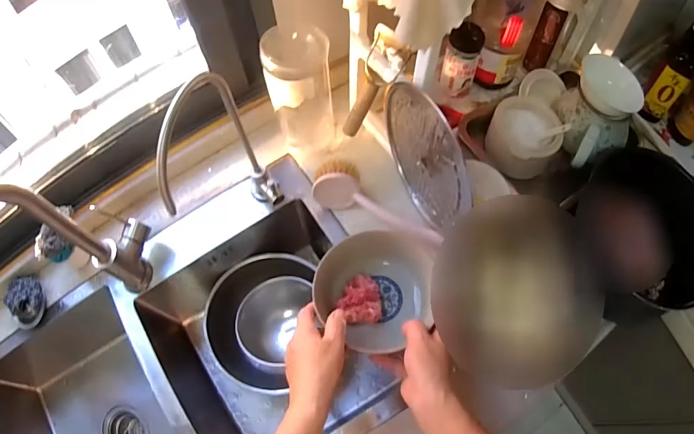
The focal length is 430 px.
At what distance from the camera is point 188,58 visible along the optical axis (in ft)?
2.63

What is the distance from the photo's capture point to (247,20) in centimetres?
52.0

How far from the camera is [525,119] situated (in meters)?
0.59

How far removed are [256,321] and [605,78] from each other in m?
0.67

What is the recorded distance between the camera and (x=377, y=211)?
598 mm

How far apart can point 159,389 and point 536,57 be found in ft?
2.65

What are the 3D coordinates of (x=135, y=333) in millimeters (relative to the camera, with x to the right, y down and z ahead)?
(-304, 167, 542)

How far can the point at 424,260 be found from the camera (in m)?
0.52

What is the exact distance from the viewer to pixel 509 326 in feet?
1.62

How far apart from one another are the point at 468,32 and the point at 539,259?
0.34 m

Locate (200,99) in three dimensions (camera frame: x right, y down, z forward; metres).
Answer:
(-0.236, -0.189, 0.642)

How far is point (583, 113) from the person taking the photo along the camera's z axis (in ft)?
1.78

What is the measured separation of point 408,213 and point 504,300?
0.610 ft

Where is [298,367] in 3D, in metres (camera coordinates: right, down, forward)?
(-0.050, 0.153, 0.410)

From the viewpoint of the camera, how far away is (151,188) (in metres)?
0.62

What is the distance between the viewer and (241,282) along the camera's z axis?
0.69 metres
